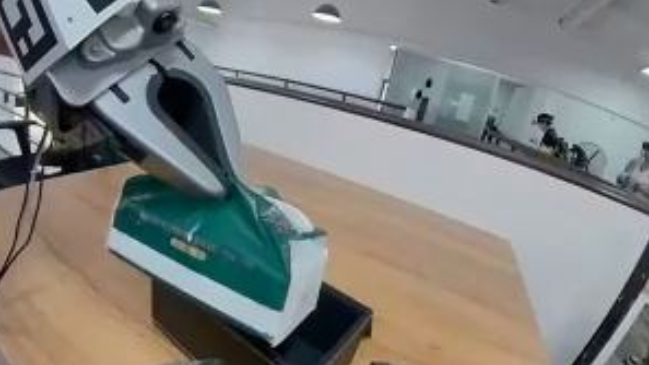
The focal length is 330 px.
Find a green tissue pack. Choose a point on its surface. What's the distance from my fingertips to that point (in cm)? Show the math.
Where the fingertips would meet: at (285, 358), depth ~ 10.7 cm
Green tissue pack: at (245, 254), depth ~ 20.3 cm
Forward = object depth - fingertip depth = 20.3 - 10.7 = 9.6 cm
Right of the fingertips ~ -3.1 cm
Down from the fingertips ~ -2.1 cm
Distance = sqrt(forward**2 + right**2 + down**2) = sqrt(9.6**2 + (-3.1)**2 + (-2.1)**2) = 10.3 cm
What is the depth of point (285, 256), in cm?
19.9
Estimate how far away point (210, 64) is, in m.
0.23
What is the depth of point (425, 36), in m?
5.41
